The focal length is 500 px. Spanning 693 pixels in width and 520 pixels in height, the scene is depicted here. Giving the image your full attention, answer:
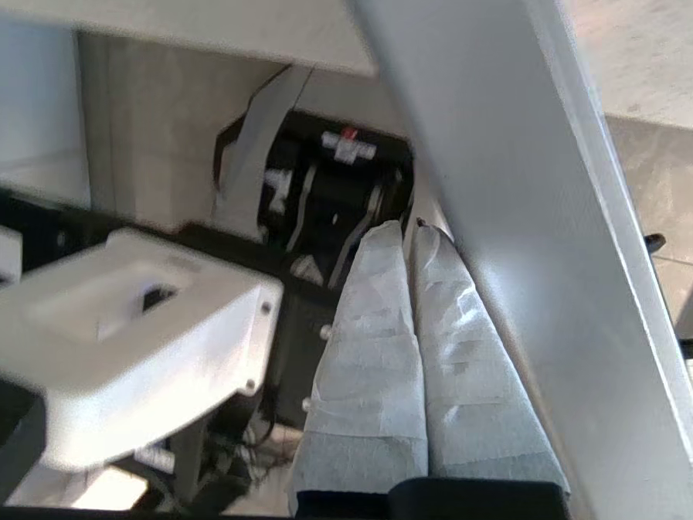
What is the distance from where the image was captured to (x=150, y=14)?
1.282ft

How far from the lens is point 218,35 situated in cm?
38.1

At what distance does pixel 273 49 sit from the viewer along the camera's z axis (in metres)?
0.372

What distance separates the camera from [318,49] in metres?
0.362

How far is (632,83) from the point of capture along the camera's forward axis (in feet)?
1.044

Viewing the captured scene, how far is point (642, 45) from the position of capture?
30.9 centimetres

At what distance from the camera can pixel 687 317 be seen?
0.371 metres

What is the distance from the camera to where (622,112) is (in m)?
0.326

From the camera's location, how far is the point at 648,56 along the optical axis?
1.019ft
